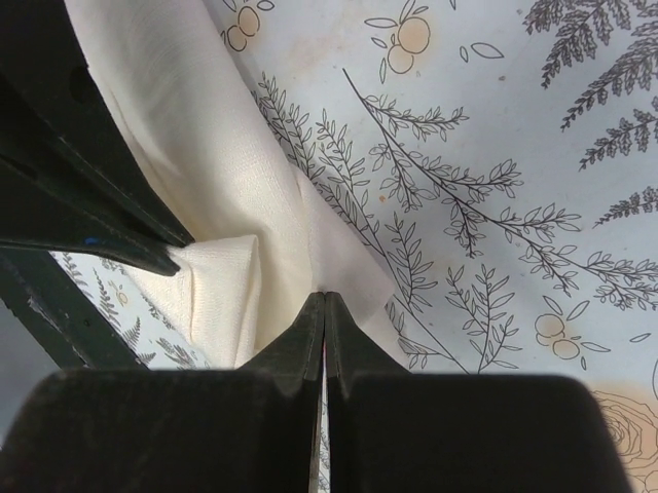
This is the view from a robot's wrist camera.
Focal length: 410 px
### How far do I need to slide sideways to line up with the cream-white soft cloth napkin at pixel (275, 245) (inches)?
That's 0.8 inches left.

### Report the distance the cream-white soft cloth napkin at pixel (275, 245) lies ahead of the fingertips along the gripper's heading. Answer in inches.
Close to 0.8 inches.

